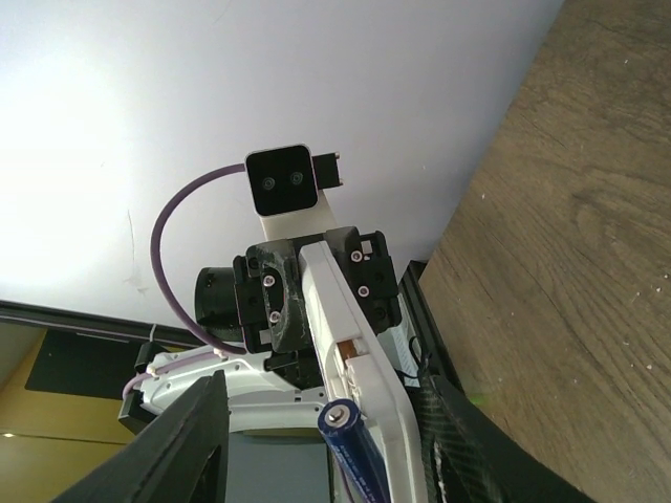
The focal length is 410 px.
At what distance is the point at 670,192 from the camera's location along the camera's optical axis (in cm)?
33.3

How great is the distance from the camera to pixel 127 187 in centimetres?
66.1

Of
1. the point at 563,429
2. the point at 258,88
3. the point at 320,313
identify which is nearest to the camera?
the point at 320,313

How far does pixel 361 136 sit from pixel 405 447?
0.60 m

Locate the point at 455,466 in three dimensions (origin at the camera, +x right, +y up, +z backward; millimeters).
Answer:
(24, -42, -79)

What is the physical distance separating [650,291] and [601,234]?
0.247ft

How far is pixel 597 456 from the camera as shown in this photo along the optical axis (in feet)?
1.14

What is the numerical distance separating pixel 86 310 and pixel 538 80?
87.8 cm

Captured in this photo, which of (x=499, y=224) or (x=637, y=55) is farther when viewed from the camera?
(x=499, y=224)

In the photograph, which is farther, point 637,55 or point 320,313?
point 637,55

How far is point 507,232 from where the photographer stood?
52.6 centimetres

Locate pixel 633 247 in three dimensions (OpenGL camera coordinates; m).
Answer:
(0.262, 0.003, -0.353)

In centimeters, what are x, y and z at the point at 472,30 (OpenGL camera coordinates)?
(20.0, 31.7, -58.3)

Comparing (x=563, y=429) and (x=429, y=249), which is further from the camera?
(x=429, y=249)

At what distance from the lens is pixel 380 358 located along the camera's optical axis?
12.0 centimetres

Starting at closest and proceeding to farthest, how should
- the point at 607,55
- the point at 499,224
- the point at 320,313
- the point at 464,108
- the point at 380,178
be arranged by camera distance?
the point at 320,313 → the point at 607,55 → the point at 499,224 → the point at 464,108 → the point at 380,178

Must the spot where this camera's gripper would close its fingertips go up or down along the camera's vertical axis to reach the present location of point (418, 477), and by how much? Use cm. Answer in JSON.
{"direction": "down", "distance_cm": 1.9}

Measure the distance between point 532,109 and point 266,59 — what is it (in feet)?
1.21

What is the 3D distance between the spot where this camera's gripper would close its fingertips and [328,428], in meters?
0.01

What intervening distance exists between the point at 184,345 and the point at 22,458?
154.4cm

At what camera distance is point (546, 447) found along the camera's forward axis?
39.8 cm

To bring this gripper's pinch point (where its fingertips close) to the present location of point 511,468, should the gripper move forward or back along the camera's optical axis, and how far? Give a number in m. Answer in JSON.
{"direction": "back", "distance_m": 0.036}

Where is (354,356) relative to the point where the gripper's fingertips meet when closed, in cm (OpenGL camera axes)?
(0.5, 0.2, -2.9)

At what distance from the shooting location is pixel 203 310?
321 millimetres

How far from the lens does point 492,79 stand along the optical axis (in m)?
0.62

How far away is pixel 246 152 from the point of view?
2.126 ft

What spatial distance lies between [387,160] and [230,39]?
11.79 inches
